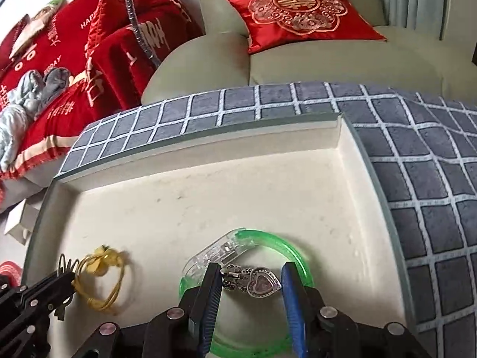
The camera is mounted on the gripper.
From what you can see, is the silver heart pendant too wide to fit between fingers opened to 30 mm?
nope
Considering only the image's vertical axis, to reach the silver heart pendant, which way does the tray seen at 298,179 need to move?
down
